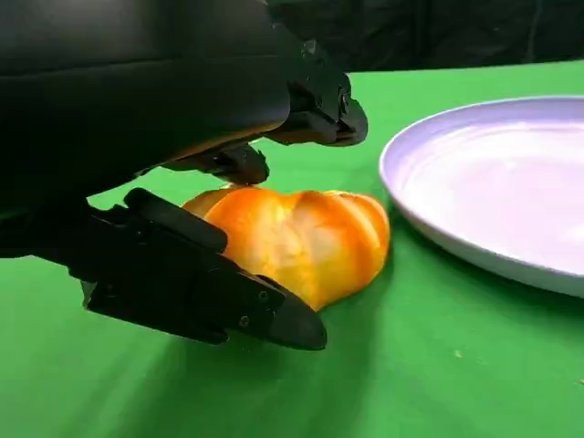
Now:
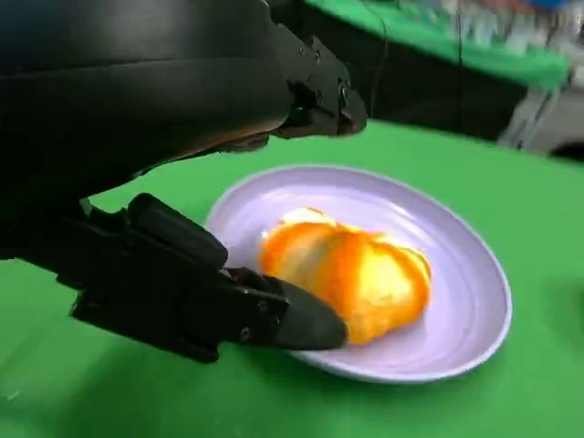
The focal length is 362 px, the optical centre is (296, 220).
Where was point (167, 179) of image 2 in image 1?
[326, 149]
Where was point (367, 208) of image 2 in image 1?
[561, 136]
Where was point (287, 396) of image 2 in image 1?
[511, 322]
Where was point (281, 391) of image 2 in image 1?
[501, 318]
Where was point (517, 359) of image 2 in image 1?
out of view
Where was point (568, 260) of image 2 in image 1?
out of view
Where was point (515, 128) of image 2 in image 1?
out of view
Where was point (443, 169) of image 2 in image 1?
out of view
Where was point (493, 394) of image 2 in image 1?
out of view
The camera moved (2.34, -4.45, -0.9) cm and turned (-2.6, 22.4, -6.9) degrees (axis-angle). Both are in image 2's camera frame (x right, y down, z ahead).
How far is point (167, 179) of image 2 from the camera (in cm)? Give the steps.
Same point in image 1: (326, 149)
Lens distortion: small
Without the rotation = (326, 149) rotated by (2.6, -22.4, 6.9) degrees = (191, 124)
Parallax in y = 124 − 179 = -55 px
Pixels from centre = 124 − 220 = -96 px
Depth = (focal length × move down − pixels from centre × move ahead) ÷ parallax = (362 × (-4.45) − (-96) × (-0.9)) ÷ (-55) = (-1610.9 − 86.4) ÷ (-55) = -1697.3 ÷ (-55) = 30.9 cm
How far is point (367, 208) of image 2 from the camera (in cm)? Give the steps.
Same point in image 1: (561, 136)
Lens distortion: small
Without the rotation = (561, 136) rotated by (2.6, -22.4, 6.9) degrees = (394, 154)
Parallax in y = 154 − 208 = -54 px
Pixels from centre = 154 − 220 = -66 px
Depth = (focal length × move down − pixels from centre × move ahead) ÷ parallax = (362 × (-4.45) − (-66) × (-0.9)) ÷ (-54) = (-1610.9 − 59.4) ÷ (-54) = -1670.3 ÷ (-54) = 30.9 cm
